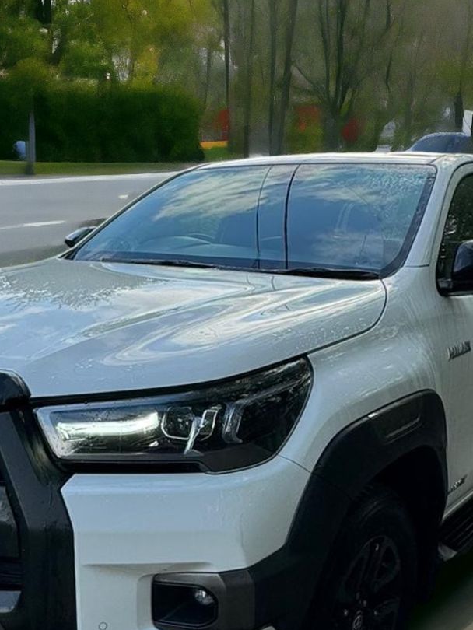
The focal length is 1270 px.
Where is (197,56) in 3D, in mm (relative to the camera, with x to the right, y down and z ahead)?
(-1745, -11621, 57826)

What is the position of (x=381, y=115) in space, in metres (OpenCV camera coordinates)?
(6.94, -9.53, 61.54)

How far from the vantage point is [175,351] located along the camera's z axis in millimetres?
3275

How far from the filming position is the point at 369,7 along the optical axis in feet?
184

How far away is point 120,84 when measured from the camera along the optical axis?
141ft

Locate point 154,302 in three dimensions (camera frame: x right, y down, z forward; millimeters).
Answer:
(-248, -38, 3828)

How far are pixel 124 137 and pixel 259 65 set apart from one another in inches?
599

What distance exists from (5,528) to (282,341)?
882mm

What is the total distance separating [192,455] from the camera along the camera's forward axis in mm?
3132

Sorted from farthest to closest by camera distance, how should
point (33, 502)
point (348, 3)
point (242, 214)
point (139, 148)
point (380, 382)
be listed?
point (348, 3), point (139, 148), point (242, 214), point (380, 382), point (33, 502)

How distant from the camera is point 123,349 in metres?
3.32

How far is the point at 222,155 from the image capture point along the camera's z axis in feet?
187

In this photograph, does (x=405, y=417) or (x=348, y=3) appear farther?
(x=348, y=3)

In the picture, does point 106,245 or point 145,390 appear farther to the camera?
point 106,245

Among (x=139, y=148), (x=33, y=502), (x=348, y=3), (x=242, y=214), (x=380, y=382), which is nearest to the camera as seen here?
(x=33, y=502)

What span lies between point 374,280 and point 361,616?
1.11 metres

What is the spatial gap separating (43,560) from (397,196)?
2161mm

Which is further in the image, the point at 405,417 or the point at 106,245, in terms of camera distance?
the point at 106,245

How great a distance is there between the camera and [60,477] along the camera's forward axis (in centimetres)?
314

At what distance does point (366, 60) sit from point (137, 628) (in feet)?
186

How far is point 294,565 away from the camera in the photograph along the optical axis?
323 centimetres

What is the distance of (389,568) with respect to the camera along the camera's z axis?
3.82m

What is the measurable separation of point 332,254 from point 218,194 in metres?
0.78
